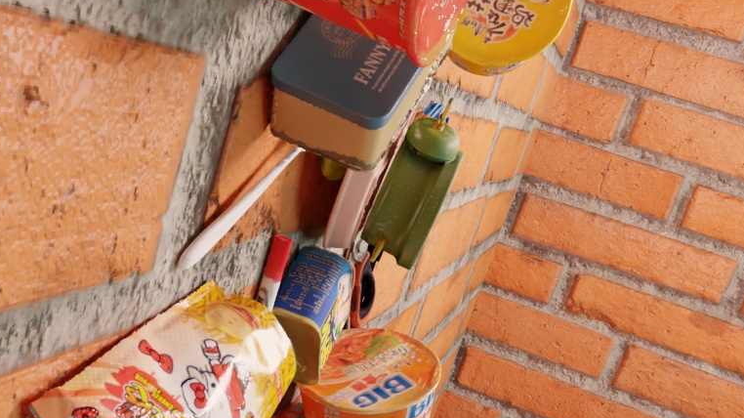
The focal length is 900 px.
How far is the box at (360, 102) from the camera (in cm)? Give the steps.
Edges: (272, 64), (405, 120)
Real span ~ 10.1 cm
Apparent span = sqrt((405 - 272)**2 + (120 - 64)**2) = 144 px
Depth = focal length * real span / apparent span = 900 * 10.1 / 144 = 63.1 cm
